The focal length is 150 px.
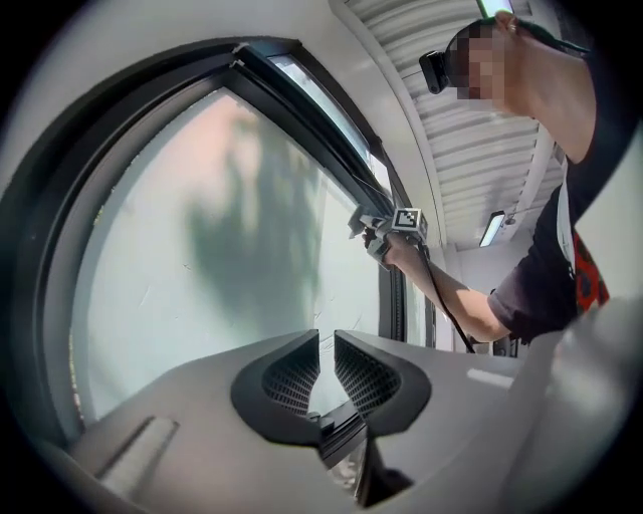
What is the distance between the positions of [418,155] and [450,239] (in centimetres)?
234.5

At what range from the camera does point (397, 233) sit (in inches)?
13.91

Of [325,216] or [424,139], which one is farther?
[424,139]

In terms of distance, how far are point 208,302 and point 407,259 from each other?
1.290ft

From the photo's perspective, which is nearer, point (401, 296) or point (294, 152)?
point (294, 152)

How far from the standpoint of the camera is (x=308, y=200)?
0.388 m

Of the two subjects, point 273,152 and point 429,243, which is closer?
point 273,152

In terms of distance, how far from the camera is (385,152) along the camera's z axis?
116.0 cm

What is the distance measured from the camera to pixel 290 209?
13.20 inches

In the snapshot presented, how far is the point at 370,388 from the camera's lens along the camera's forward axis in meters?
0.068

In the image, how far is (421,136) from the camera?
97.6 centimetres

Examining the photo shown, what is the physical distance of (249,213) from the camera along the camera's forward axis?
257mm

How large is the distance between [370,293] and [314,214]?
365mm

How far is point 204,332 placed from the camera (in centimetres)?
16.8

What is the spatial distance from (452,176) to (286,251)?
219.6 cm

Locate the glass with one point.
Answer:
(201, 251)

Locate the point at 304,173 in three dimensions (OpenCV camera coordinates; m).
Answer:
(-0.052, -0.233, 0.396)

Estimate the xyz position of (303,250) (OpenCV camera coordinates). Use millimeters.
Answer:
(-45, -11, 345)
